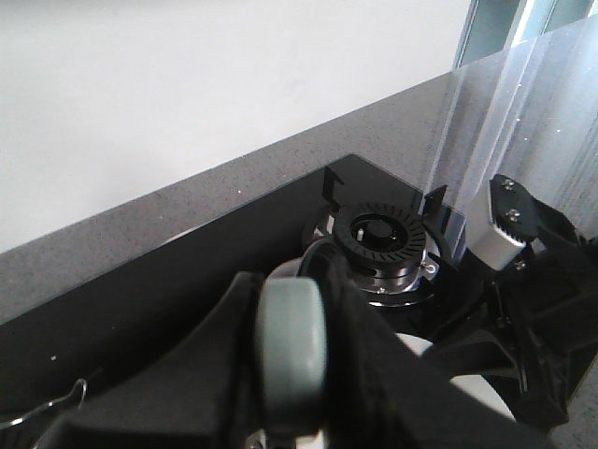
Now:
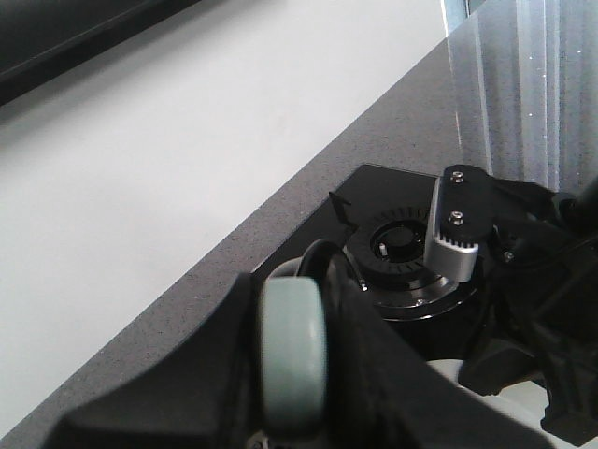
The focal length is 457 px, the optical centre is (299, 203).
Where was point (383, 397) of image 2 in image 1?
on the gripper
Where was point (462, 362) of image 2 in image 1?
[430, 344]
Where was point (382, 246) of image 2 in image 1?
[361, 231]
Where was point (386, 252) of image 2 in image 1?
[362, 237]
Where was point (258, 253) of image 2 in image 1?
[233, 197]
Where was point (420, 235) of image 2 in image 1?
[397, 233]
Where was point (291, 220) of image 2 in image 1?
[273, 179]
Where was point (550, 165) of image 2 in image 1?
hidden
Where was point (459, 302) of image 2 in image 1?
[415, 301]
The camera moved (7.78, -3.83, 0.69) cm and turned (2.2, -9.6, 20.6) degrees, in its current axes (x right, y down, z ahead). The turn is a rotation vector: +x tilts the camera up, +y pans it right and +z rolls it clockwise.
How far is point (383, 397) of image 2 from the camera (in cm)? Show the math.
Match in image 1: it moves with the camera, so can't triangulate
Depth ≈ 6.7 cm
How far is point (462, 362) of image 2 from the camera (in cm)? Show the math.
Match in image 1: (430, 344)
Lens distortion: small
Corrected for the turn = (430, 344) rotated by (-2.2, 9.6, -20.6) degrees = (568, 300)
Parallax in x = 568 - 462 = 106 px
Pixels from centre = 568 - 299 = 269 px
Depth = (focal length * move right - pixels from centre * move ahead) / parallax = (457 * 7.78 - 269 * 0.69) / 106 = (3555.46 - 185.61) / 106 = 3369.85 / 106 = 31.8 cm
